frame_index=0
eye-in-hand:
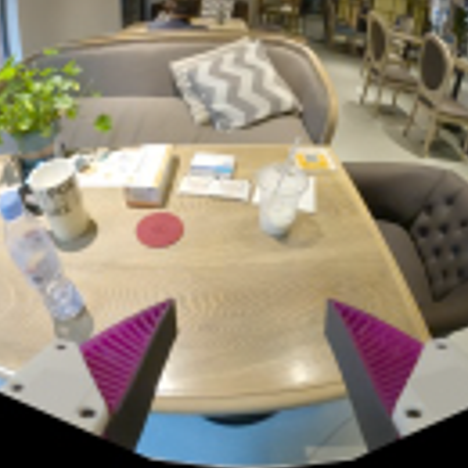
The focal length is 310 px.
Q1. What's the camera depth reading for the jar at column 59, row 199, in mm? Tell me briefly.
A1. Approximately 467 millimeters.

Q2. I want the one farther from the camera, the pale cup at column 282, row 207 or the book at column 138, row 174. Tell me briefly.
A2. The book is further away.

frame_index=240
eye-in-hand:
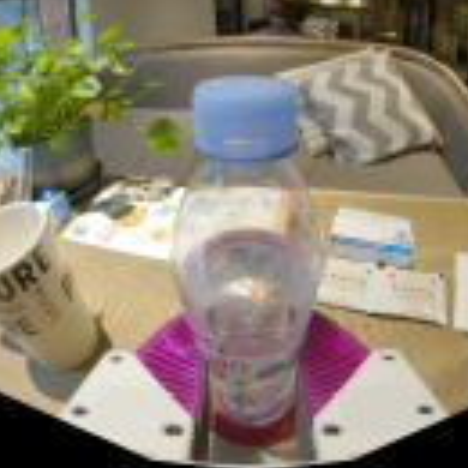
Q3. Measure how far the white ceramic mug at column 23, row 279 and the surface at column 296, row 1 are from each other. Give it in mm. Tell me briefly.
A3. About 1579 millimeters.

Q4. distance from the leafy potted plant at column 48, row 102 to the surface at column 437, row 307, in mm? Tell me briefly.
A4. Straight line: 515 millimeters.

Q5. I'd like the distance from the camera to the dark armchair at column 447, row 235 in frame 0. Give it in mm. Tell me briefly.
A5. It's about 782 millimeters away.

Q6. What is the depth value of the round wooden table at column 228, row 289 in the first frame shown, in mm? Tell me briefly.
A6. 486 millimeters from the camera.

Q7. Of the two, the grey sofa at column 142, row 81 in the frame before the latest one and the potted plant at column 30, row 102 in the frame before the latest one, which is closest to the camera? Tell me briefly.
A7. The potted plant sits closer.

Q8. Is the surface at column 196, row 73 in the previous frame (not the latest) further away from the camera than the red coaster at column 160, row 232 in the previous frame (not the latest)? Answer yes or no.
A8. yes

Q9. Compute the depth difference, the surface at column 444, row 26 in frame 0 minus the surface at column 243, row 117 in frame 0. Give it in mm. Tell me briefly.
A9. My estimate is 2964 millimeters.

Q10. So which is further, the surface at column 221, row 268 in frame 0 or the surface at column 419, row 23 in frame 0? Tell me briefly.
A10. I think the surface at column 419, row 23 in frame 0.

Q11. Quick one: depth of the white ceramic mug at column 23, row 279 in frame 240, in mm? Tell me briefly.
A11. Somewhere near 168 millimeters.

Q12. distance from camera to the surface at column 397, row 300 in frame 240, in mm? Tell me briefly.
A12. Maybe 271 millimeters.

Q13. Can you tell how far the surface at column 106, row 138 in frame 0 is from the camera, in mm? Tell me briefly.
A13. Estimated at 1233 millimeters.

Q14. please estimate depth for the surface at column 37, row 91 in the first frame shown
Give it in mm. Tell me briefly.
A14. I'd say 556 millimeters.

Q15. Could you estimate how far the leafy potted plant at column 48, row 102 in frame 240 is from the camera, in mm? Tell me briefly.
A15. 337 millimeters.

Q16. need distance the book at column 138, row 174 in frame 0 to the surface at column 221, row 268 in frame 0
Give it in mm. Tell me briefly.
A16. Just about 257 millimeters.

